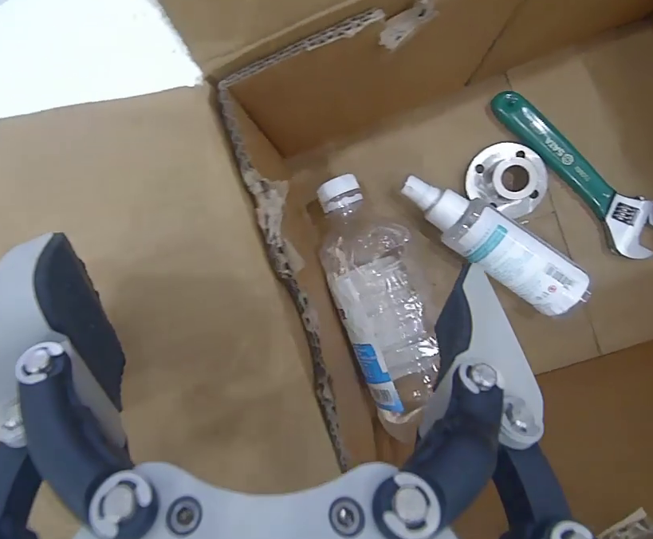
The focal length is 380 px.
Prompt: how far away is point (22, 100) from the camera in this shot
(Unit: centimeters) A rough figure will do. Leave out the unit.
Response: 32

Prompt: Say the depth of point (410, 117). (Unit: centimeters) A rough figure will do. Leave out the unit.
Response: 30

Prompt: Estimate how far from the lens point (382, 371) is. (Unit: centimeters) A rough figure will do. Leave out the unit.
Response: 26

Prompt: How much distance separates the camera from point (595, 115)? (Unit: centimeters) A rough figure will do. Leave out the unit.
Response: 29

Prompt: Is it the case that point (639, 223) lies farther from the camera than point (150, 325)? Answer yes or no.
Response: yes

Prompt: Give me the range from the camera to point (126, 320). (Unit: centimeters) A rough figure will do. Leave out the unit.
Response: 14

Prompt: In three-dimensional space, how far apart are point (382, 371) and point (22, 100)? (Unit: centimeters) A rough figure will do. Leave out the unit.
Response: 41

